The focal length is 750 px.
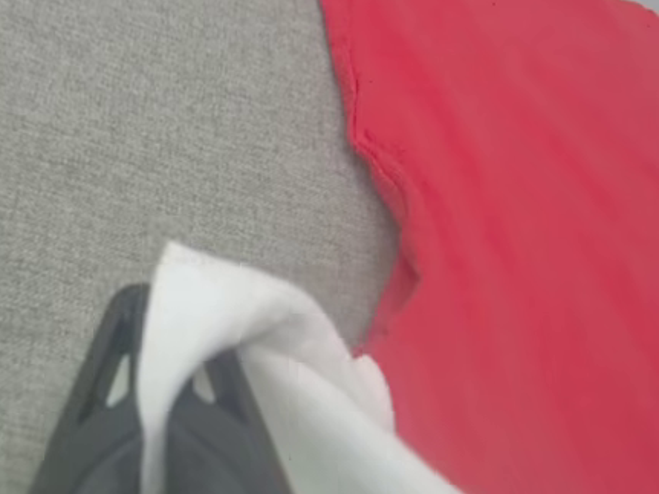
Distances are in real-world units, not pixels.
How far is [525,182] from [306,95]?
3.16 inches

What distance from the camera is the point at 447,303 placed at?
207 mm

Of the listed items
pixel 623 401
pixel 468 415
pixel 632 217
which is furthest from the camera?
pixel 632 217

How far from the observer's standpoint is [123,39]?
0.212 metres

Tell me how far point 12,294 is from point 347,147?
4.50 inches

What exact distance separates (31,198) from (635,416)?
170 millimetres

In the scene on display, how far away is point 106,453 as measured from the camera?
0.072 m

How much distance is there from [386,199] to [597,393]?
77mm

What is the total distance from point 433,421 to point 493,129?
129 mm

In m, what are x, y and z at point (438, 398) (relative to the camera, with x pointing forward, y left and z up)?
(0.184, -0.025, -0.036)

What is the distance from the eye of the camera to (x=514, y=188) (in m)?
0.257

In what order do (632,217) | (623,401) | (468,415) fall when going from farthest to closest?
1. (632,217)
2. (623,401)
3. (468,415)

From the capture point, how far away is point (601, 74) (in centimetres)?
35.0

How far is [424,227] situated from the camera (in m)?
0.214

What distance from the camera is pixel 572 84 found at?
330 mm

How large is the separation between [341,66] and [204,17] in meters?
0.047

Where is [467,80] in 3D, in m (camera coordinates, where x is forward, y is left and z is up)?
(0.286, -0.048, 0.061)

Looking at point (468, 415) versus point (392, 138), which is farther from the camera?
point (392, 138)

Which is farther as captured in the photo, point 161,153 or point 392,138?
point 392,138

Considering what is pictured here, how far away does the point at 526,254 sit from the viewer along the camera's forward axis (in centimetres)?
23.8

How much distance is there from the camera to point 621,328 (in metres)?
0.239

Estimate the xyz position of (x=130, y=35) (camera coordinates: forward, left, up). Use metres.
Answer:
(0.215, 0.059, 0.063)
